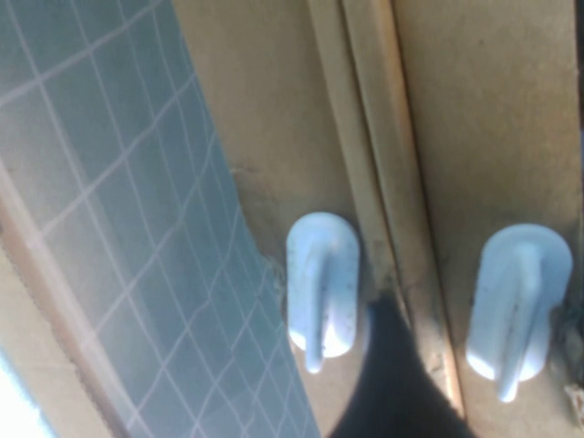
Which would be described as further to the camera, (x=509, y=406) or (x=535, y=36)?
(x=509, y=406)

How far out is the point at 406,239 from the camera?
112 mm

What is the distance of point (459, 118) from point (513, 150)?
0.011m

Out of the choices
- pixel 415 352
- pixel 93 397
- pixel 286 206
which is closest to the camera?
pixel 415 352

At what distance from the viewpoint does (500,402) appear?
0.419 feet

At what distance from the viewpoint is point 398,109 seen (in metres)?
0.100

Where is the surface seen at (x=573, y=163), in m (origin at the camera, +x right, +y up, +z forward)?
(0.051, 0.011, 0.098)

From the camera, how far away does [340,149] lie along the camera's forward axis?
0.108 metres

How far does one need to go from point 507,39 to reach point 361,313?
6.2cm

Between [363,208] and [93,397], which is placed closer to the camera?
[363,208]

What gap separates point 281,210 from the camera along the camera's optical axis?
0.119m

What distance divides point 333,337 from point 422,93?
5.7 centimetres

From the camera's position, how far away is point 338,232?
114 millimetres

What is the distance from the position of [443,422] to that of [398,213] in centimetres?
4.9

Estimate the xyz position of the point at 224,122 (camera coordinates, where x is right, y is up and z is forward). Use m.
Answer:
(-0.012, 0.021, 0.113)

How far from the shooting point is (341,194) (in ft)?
0.371

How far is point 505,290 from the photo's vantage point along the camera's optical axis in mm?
108

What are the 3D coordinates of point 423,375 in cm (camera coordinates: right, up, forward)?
(2.0, -2.1, 7.8)

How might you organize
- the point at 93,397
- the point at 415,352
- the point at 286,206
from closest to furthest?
the point at 415,352 < the point at 286,206 < the point at 93,397

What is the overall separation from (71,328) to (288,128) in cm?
11.0

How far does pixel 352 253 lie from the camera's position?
115 millimetres
